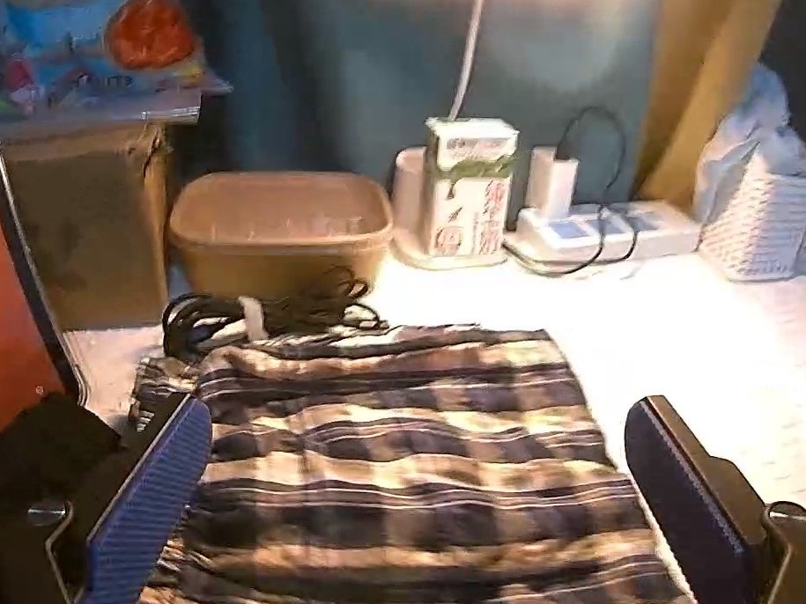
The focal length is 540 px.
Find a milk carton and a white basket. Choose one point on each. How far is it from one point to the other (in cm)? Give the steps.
Milk carton: at (469, 160), depth ≈ 40.5 cm
White basket: at (753, 236), depth ≈ 43.4 cm
Offset across the image ≈ 27.7 cm
Depth offset = 43.4 − 40.5 = 2.9 cm
Distance = √(offset across the image² + depth offset²) = √(27.7² + 2.9²) = 27.9 cm
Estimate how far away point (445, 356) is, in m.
0.276
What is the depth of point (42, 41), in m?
0.287
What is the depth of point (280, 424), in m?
0.215
